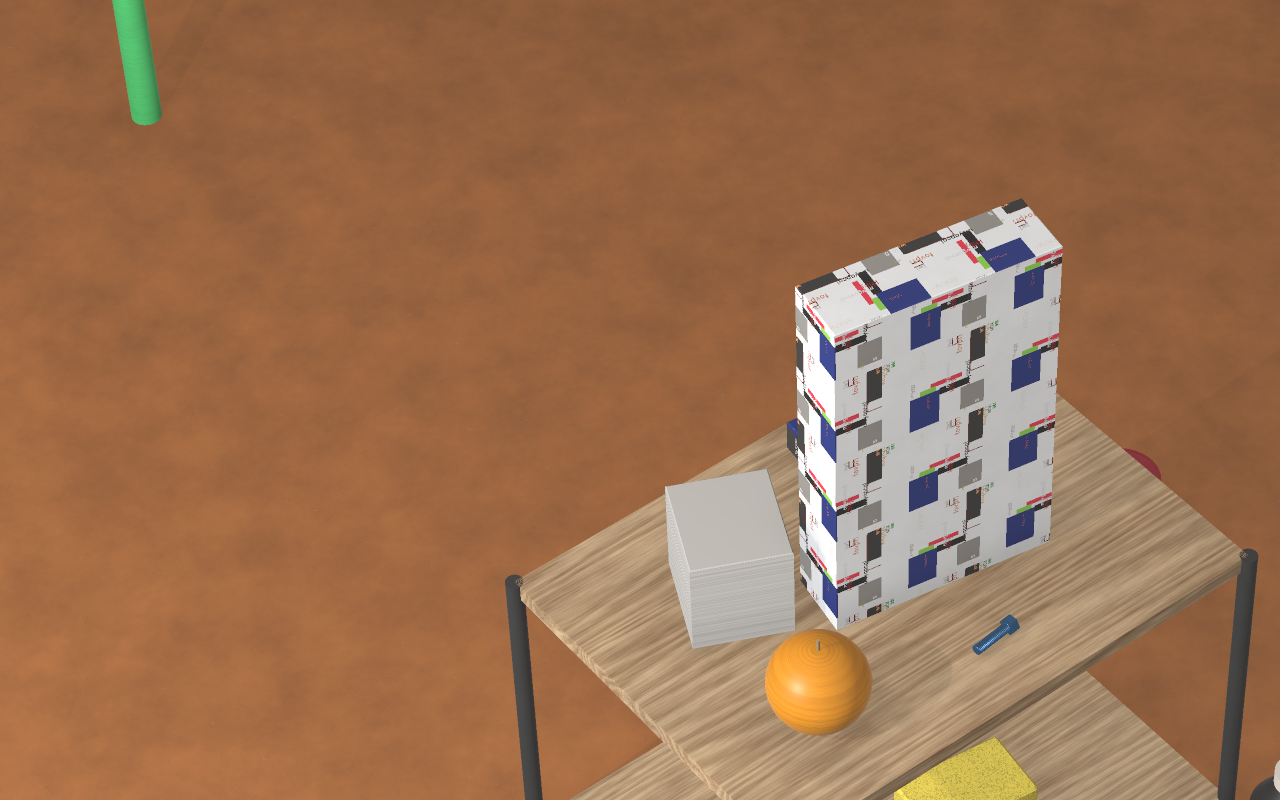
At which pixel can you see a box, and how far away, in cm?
(730, 558), 302.8 cm

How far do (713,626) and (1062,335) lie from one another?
0.734 metres

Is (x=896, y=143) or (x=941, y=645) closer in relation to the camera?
(x=941, y=645)

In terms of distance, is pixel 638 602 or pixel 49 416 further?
pixel 49 416

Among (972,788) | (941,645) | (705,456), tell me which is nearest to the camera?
(941,645)

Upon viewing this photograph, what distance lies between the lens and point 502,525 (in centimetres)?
356.8

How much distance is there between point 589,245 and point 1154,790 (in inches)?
30.68

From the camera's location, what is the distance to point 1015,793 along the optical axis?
3.291 meters

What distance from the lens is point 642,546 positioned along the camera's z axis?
3.152 meters

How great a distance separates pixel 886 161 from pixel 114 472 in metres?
0.755

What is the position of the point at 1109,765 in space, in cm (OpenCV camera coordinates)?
(36.5, 28.4, 334.7)

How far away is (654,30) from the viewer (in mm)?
3994

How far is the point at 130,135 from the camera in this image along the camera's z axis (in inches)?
154.37

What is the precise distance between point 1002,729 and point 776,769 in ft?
1.380

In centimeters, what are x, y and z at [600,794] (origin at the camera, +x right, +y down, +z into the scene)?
(-3.1, 30.7, 334.7)

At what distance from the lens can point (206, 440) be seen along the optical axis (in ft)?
11.972

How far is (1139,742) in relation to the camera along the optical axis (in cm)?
336.2

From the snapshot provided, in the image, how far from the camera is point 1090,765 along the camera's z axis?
3.348 metres
